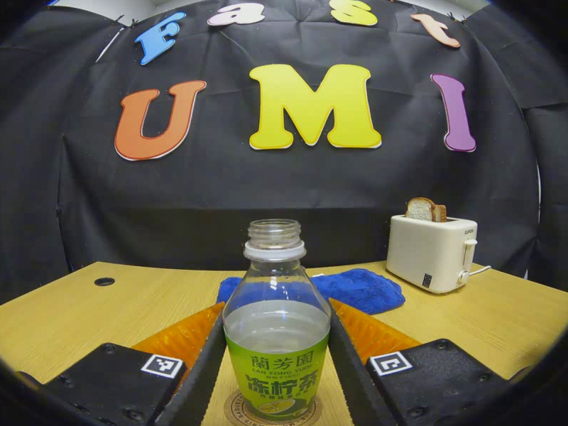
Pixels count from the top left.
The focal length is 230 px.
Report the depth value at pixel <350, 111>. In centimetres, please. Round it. 47 centimetres
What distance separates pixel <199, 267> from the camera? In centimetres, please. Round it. 52 centimetres
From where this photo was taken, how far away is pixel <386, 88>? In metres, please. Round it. 0.48 metres
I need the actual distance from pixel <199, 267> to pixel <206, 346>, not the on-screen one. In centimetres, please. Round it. 48 centimetres
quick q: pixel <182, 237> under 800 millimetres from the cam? Yes
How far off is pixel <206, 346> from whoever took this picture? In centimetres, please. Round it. 9 centimetres
